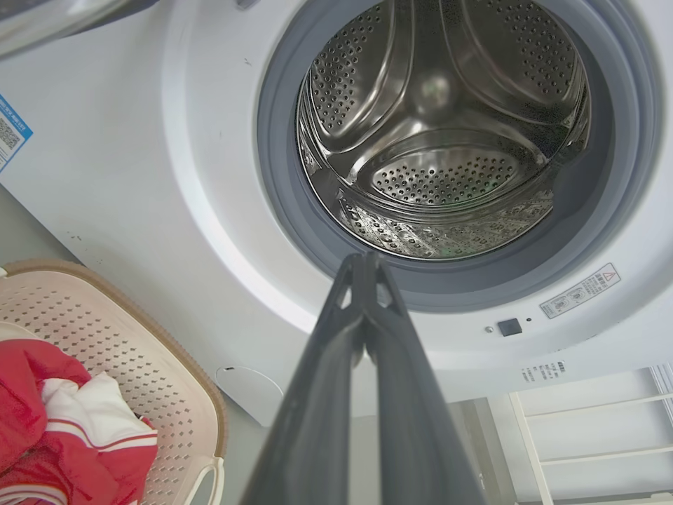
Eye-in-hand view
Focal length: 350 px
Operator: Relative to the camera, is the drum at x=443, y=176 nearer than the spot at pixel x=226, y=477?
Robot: No.
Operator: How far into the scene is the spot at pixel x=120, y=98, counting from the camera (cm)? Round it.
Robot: 32 cm.
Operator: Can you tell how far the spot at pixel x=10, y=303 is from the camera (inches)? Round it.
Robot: 14 in.
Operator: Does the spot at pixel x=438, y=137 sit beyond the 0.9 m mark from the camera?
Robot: No.
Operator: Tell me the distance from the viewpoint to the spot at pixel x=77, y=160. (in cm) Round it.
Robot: 38 cm.
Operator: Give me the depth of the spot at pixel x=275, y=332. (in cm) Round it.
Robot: 46 cm.
